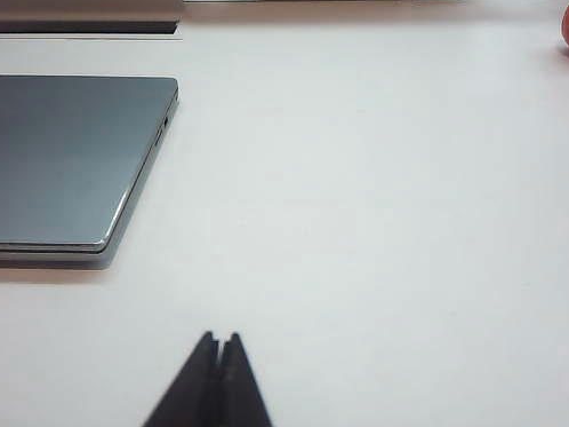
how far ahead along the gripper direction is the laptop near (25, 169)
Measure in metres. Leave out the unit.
0.235
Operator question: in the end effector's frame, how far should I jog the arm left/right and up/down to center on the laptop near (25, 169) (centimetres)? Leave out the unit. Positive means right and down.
[-16.6, 11.8]
